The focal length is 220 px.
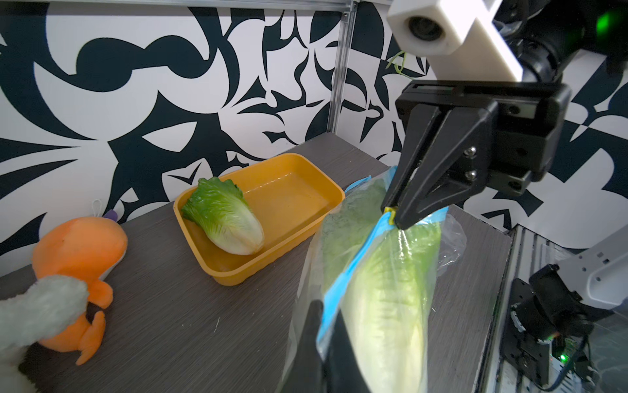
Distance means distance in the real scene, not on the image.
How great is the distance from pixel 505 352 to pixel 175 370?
562mm

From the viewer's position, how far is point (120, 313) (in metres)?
0.376

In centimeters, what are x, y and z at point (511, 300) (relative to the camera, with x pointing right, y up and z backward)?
(41.3, -22.6, -47.2)

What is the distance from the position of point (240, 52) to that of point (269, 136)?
24.7cm

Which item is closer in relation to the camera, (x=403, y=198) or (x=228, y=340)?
(x=403, y=198)

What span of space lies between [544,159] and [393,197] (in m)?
0.091

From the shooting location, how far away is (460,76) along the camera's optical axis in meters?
0.154

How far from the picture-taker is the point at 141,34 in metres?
0.394

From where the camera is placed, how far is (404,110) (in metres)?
0.181

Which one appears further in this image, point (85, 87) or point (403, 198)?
point (85, 87)

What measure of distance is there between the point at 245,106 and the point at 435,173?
1.964ft

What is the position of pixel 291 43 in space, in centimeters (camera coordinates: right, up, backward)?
(-8.3, 39.6, -63.7)

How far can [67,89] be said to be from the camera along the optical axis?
1.180ft

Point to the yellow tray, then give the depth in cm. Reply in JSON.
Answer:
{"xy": [234, 275], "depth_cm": 38.5}

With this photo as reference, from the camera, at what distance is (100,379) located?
0.317m

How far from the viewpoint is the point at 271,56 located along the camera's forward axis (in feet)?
2.008

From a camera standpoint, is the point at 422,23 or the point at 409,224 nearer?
the point at 422,23

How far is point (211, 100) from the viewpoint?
0.543 metres
